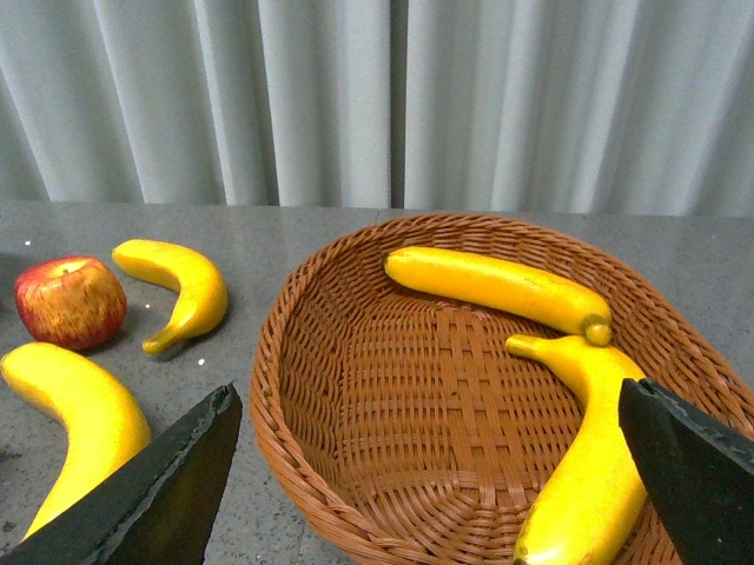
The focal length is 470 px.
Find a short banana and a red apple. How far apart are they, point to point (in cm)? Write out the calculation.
Short banana: pixel (537, 294), depth ≈ 34.2 cm
Red apple: pixel (72, 305), depth ≈ 33.9 cm
Offset in the image plane ≈ 33.9 cm
Depth offset = 34.2 - 33.9 = 0.3 cm
Distance = sqrt(offset in the image plane^2 + depth offset^2) = sqrt(33.9^2 + 0.3^2) = 33.9 cm
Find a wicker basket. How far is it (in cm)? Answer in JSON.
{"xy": [415, 440], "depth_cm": 27.5}
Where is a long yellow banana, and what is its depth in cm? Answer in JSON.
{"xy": [55, 379], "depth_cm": 28.5}
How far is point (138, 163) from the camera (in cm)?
63.2
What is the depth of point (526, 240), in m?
0.403
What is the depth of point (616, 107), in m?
0.558
